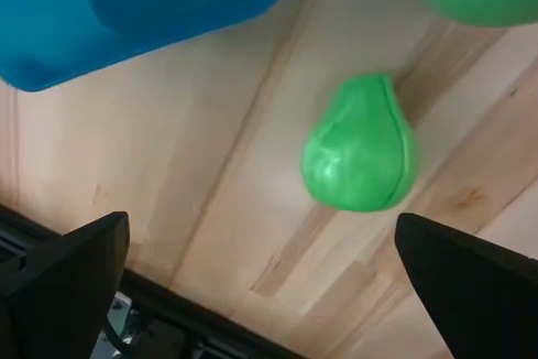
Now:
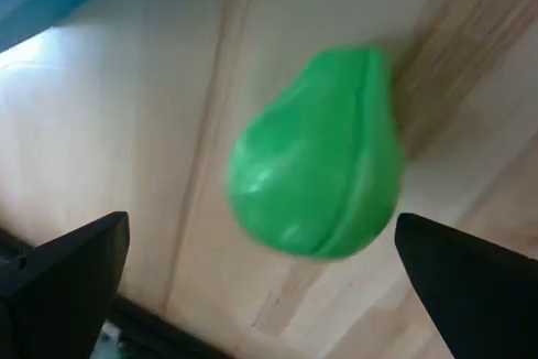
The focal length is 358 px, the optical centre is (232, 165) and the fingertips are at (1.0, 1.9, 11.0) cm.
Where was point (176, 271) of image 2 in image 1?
[192, 246]
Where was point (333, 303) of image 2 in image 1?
[323, 261]
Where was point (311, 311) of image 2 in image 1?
[304, 270]
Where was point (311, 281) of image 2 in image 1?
[310, 243]
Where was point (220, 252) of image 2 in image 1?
[235, 227]
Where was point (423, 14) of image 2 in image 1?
[408, 59]
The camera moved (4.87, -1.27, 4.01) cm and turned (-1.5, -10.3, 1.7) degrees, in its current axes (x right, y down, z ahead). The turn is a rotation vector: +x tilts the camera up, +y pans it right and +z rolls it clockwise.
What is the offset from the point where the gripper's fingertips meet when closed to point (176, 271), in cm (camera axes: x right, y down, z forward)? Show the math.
Match in image 1: (192, 246)
Lens distortion: small
Without the rotation = (192, 246) rotated by (1.5, 10.3, -1.7) degrees = (259, 236)
Shift in x = 259 - 176 = 83 px
Pixels from centre = 259 - 232 = 27 px
Depth = (focal length × move right - pixels from centre × move ahead) / shift = (358 × 4.87 - 27 × 4.01) / 83 = (1743.46 - 108.27) / 83 = 1635.19 / 83 = 19.7 cm
Right of the camera = (x - centre x) × depth / focal length = (176 - 232) × 19.7 / 358 = -3.1 cm
Down from the camera = (y - centre y) × depth / focal length = (271 - 165) × 19.7 / 358 = 5.8 cm
From the fingertips = (right, down, depth) - fingertips = (-3.1, 5.8, 19.7) - (1.0, 1.9, 11.0) = (-4.1, 3.9, 8.7) cm
Would the fingertips close on that exact spot? no
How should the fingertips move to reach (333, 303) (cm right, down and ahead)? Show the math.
Match in image 1: (323, 261)
Lens distortion: small
Without the rotation = (323, 261) rotated by (1.5, 10.3, -1.7) degrees = (398, 253)
Shift in x = 398 - 333 = 65 px
Pixels from centre = 398 - 232 = 166 px
Depth = (focal length × move right - pixels from centre × move ahead) / shift = (358 × 4.87 - 166 × 4.01) / 65 = (1743.46 - 665.66) / 65 = 1077.8 / 65 = 16.6 cm
Right of the camera = (x - centre x) × depth / focal length = (333 - 232) × 16.6 / 358 = 4.7 cm
Down from the camera = (y - centre y) × depth / focal length = (303 - 165) × 16.6 / 358 = 6.4 cm
From the fingertips = (right, down, depth) - fingertips = (4.7, 6.4, 16.6) - (1.0, 1.9, 11.0) = (3.7, 4.5, 5.6) cm
Would the fingertips close on that exact spot? no
